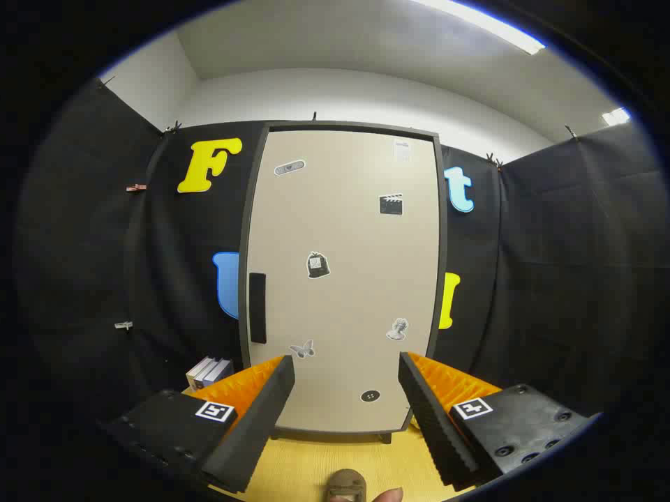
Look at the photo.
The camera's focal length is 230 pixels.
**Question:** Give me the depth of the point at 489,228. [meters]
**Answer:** 1.004 m.

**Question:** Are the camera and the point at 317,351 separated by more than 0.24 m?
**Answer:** Yes.

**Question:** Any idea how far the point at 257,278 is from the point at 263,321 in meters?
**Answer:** 0.092 m.

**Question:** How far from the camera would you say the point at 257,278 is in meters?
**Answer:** 0.404 m.

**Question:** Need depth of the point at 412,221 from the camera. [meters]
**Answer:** 0.411 m.

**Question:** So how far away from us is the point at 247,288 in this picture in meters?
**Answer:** 0.402 m.

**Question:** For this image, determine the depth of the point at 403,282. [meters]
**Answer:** 0.404 m.

